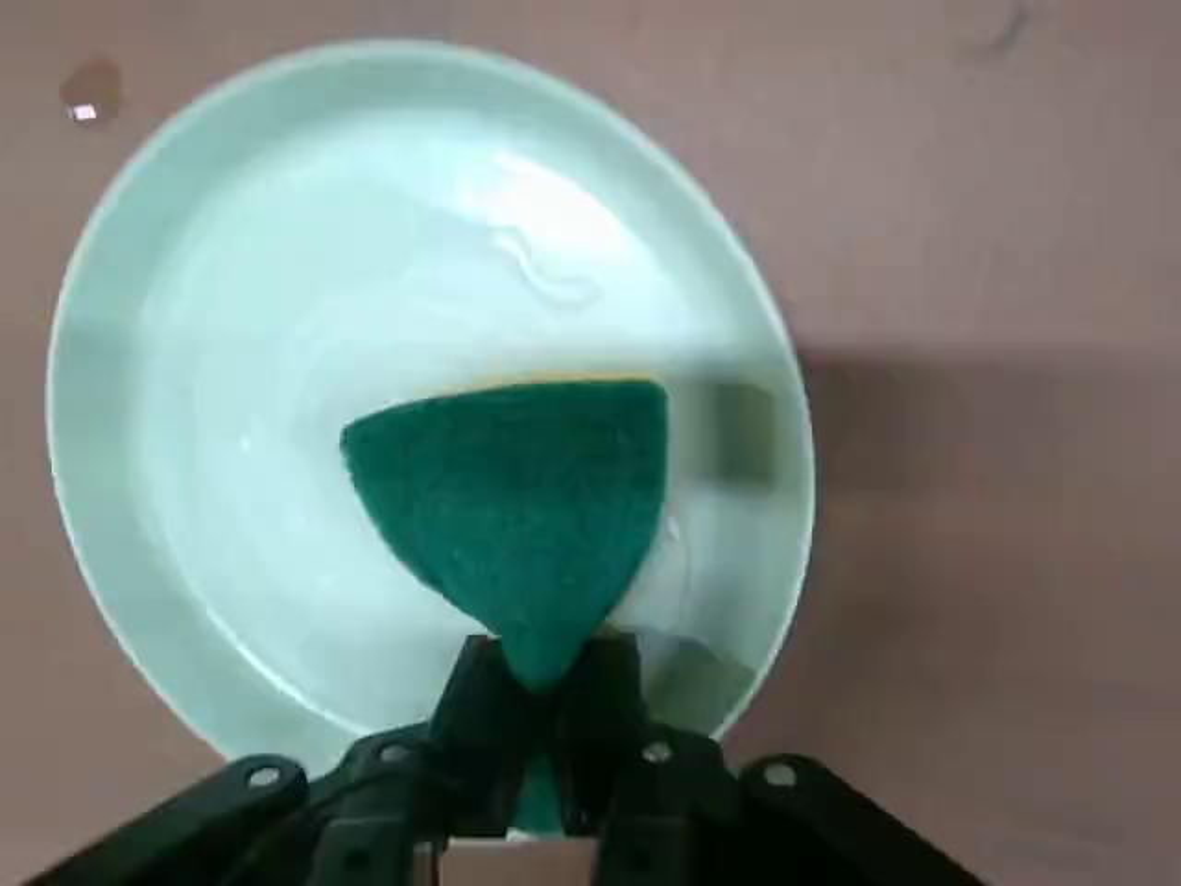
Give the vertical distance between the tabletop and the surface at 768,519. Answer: 16 millimetres.
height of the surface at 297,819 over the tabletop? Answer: 91 millimetres.
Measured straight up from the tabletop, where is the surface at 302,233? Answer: 0 millimetres.
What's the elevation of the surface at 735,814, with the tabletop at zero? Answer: 79 millimetres.
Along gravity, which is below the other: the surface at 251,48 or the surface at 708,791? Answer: The surface at 251,48.
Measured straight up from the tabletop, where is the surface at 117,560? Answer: 15 millimetres.
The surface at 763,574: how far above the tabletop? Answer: 18 millimetres.
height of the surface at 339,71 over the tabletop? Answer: 17 millimetres.
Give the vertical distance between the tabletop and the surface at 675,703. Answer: 17 millimetres.
